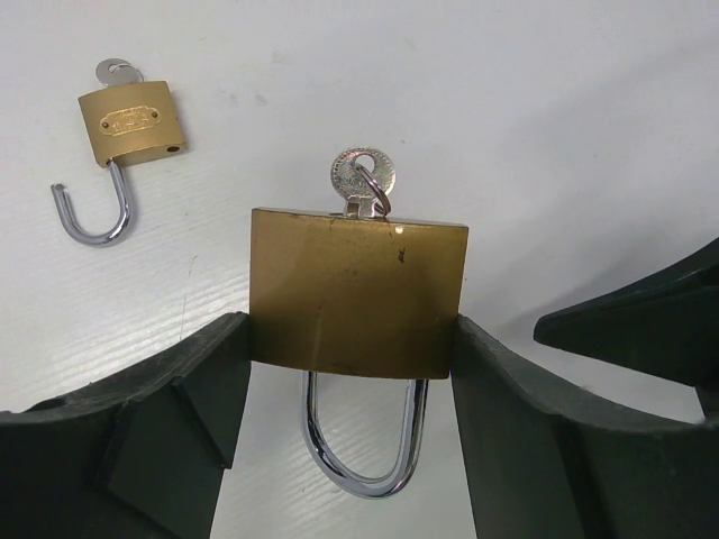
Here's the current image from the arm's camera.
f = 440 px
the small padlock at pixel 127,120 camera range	23.9 cm
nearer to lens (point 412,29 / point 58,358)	point 58,358
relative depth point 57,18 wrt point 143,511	17.8 cm
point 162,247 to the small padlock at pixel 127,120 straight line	7.1 cm
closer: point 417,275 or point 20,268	point 417,275
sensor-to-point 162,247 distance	25.0 cm
